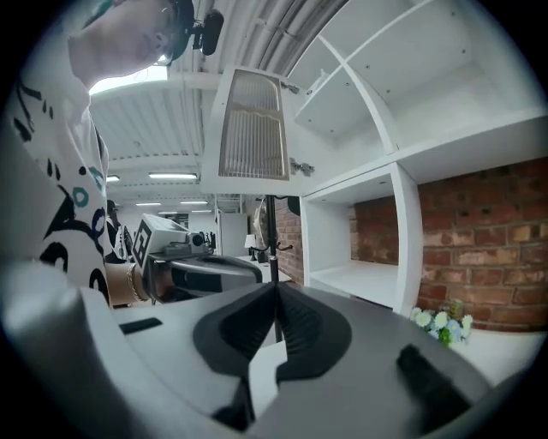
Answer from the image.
Looking at this photo, what's the depth of the spot at pixel <204, 310>? Tell me briefly. Answer: Its depth is about 4.9 cm.
Which is the closer of the two, the spot at pixel <318, 225> or the spot at pixel <353, 291>? Tell me briefly. Answer: Going with the spot at pixel <353, 291>.
Any idea how far the spot at pixel <204, 310> is from the spot at pixel <353, 291>? Tell me briefly. Answer: I'd say 30.6 cm.
Can you estimate how far the spot at pixel <178, 183> is from the spot at pixel <171, 129>? Tell me briefly. Answer: Roughly 233.2 cm in a straight line.
the depth at the spot at pixel <276, 127>? Tell me briefly. Answer: 40.7 cm.
